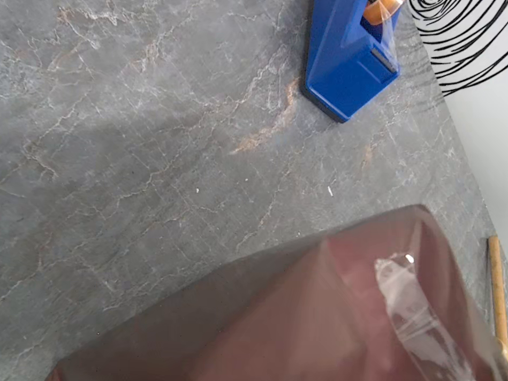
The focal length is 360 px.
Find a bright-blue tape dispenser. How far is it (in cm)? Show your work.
Pixel: (352, 35)
Edges: (308, 19), (394, 29)
Span in the image = √((394 − 308)² + (29 − 19)²) = 87 px
Real span ≈ 8.0 cm
Depth = focal length × real span ÷ span in the image = 360 × 8.0 ÷ 87 = 33.1 cm
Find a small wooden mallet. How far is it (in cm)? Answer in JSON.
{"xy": [499, 301], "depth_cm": 45.7}
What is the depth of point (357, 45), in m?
0.295
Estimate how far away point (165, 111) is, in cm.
24.6
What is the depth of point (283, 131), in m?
0.310
